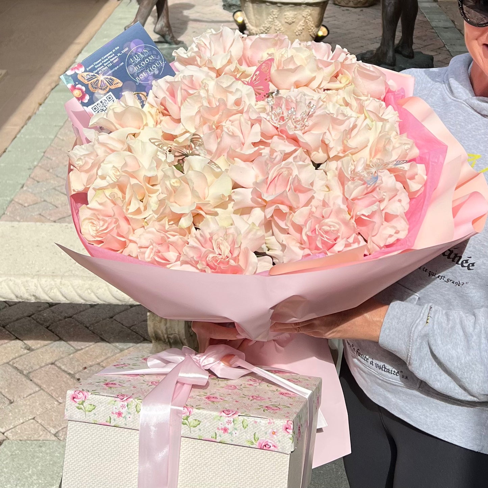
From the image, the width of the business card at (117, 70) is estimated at 14 cm.
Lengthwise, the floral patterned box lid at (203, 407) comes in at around 31 cm.
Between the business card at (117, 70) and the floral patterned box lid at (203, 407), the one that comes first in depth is the floral patterned box lid.
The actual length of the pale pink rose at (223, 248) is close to 12 cm.
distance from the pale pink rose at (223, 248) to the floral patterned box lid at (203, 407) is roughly 21 cm
